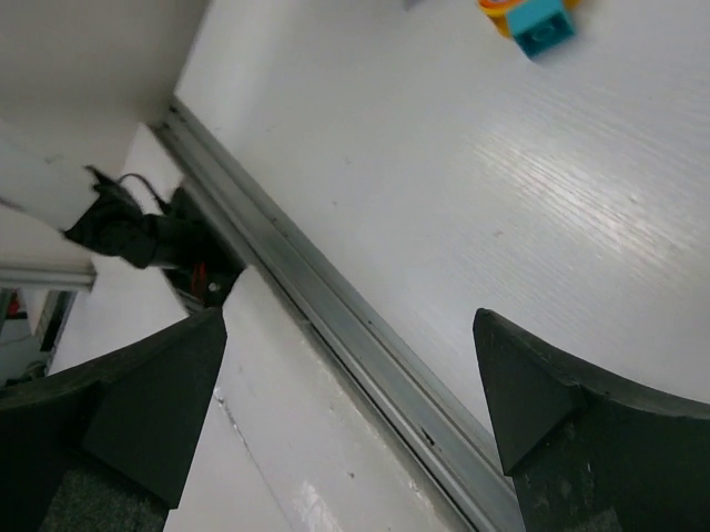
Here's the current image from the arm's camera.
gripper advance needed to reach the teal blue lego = 8.1 inches
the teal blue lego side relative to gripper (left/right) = right
